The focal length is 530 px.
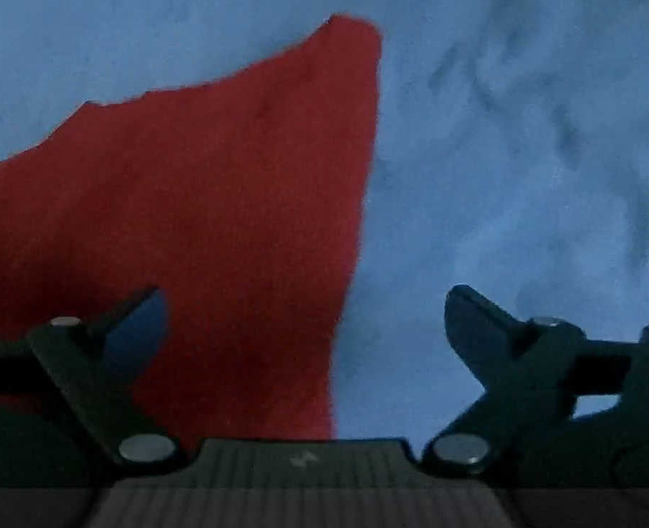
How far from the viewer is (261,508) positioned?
0.054 m

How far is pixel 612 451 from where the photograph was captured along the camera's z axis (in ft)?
0.188

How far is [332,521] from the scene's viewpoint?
0.053m

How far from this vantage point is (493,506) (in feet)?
0.178

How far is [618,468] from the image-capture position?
0.178ft

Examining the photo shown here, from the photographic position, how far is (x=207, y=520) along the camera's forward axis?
52 mm

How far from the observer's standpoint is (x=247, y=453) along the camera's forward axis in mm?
62

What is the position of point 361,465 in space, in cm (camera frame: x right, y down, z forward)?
(0.4, 2.4, 6.1)

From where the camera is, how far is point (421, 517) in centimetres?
5.4

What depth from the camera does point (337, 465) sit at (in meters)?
0.061
